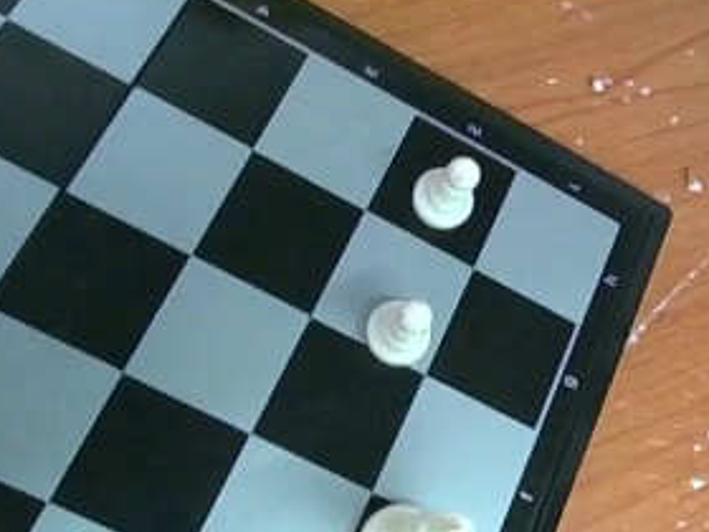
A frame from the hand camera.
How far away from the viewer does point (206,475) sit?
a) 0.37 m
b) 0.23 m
b)
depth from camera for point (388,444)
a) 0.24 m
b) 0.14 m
a)
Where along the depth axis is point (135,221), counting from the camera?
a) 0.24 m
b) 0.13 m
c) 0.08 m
a)
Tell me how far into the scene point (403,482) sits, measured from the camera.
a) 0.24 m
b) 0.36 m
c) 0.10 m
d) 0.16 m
a)
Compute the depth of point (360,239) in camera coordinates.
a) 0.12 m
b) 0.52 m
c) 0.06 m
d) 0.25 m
d)
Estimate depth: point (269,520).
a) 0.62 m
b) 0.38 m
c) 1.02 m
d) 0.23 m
d)
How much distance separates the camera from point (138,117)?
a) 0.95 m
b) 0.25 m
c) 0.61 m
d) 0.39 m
b)
